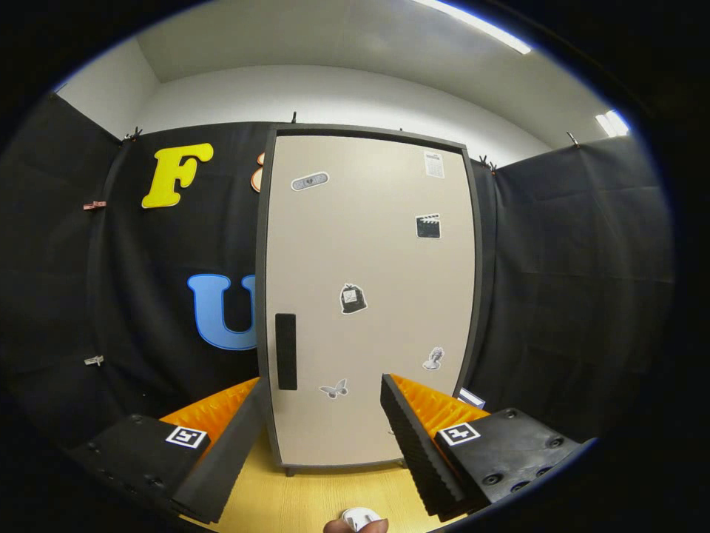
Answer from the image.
Would you say the shoe cabinet at (369,297) lies more than 26 cm from where the camera is?
Yes.

How far from the camera would you say the black vertical handle at (287,351) is in cm? Digits only.
33.0

Which one is farther, camera-wise: pixel (392,166) or pixel (495,173)?
pixel (495,173)

Find the depth of the single pale beige door at (379,266). (Unit: cm) Digits only.
36.7

How far is the black vertical handle at (287,351) to the shoe cabinet at (369,297) in cm? Digits only.
15.6

Determine whether pixel (458,434) or pixel (409,240) is closer to the camera.
pixel (458,434)

